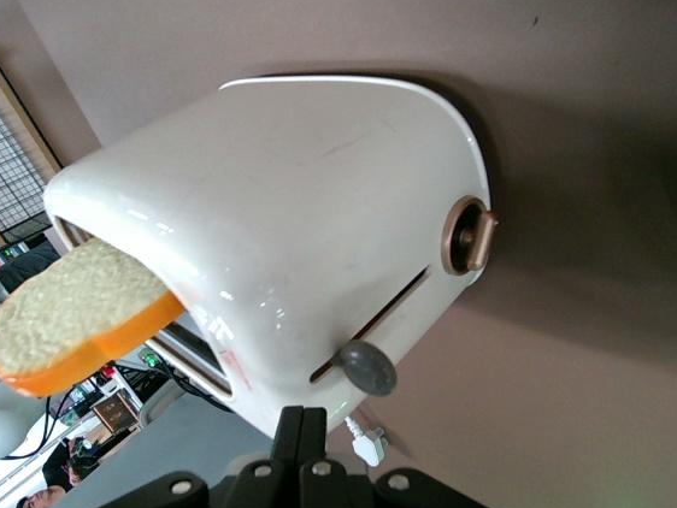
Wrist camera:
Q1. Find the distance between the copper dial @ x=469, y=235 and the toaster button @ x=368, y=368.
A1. 9.2 cm

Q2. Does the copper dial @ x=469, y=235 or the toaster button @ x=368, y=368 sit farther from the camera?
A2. The copper dial

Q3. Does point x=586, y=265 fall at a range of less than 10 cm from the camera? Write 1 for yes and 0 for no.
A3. 0

